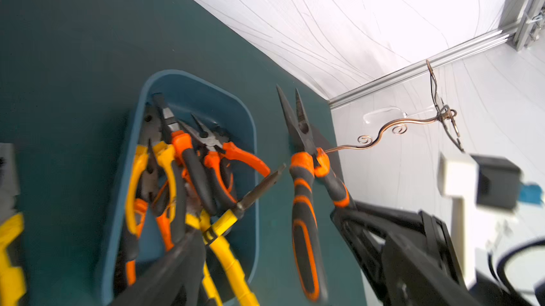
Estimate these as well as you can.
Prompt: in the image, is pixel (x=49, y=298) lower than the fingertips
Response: Yes.

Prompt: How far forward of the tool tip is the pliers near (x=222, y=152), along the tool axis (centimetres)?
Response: Around 19.1 cm forward.

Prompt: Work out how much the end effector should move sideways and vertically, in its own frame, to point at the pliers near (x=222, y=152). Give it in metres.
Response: You'd move 0.101 m to the left and 0.082 m down.

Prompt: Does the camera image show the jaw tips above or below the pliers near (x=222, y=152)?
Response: In the camera image, the jaw tips are below the pliers near (x=222, y=152).

